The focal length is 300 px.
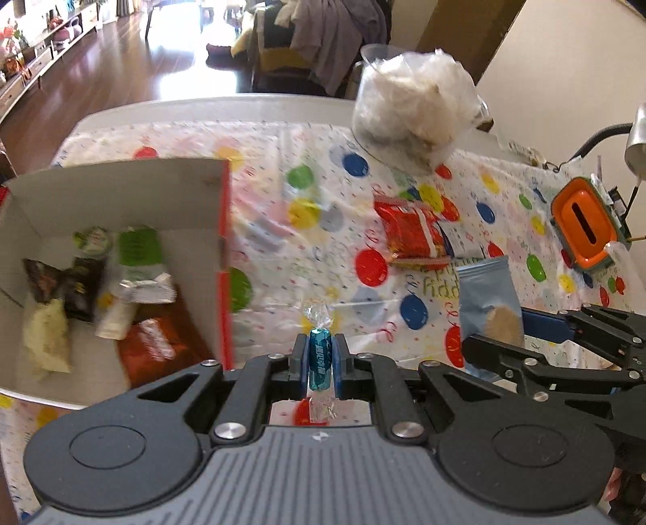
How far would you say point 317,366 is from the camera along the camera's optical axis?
0.427ft

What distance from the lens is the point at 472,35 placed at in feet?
5.167

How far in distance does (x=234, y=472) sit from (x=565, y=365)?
1.775 feet

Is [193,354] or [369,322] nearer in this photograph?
[193,354]

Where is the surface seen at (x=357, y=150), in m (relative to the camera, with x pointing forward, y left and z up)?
(0.465, -0.061, 0.194)

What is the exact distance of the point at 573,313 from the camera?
0.149 m

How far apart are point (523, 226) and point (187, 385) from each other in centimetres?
61.5

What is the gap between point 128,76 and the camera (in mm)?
1671

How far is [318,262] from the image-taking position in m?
0.349

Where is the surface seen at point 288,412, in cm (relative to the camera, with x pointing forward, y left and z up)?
(26.1, 2.9, -13.4)

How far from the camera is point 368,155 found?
46.5cm

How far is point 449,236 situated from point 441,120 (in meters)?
0.167

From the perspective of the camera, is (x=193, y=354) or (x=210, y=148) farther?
(x=210, y=148)

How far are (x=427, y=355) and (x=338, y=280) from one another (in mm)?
136

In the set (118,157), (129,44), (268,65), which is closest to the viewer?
(118,157)

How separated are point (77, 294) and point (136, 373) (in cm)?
11.1

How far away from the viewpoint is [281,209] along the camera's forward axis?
374mm

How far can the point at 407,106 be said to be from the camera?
375mm

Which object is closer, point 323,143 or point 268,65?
point 323,143

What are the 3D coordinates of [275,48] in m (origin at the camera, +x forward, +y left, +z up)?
(1.443, 0.265, 1.321)

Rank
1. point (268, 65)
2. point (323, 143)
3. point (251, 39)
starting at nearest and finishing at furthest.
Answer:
point (323, 143) → point (251, 39) → point (268, 65)

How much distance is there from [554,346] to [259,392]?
508 millimetres

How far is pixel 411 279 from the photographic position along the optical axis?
0.368m
